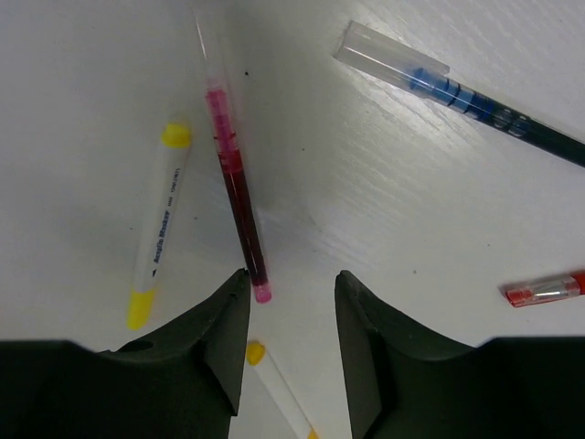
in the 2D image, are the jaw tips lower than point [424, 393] No.
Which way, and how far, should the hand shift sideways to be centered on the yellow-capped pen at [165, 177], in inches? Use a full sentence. In the left-right direction, the yellow-capped pen at [165, 177] is displaced from the claw by 2.3 inches to the left.
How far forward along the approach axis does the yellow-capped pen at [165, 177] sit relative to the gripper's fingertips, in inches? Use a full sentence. The along-axis distance from the fingertips to the yellow-capped pen at [165, 177] works out to 1.7 inches.
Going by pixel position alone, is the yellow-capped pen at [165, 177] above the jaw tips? Yes.
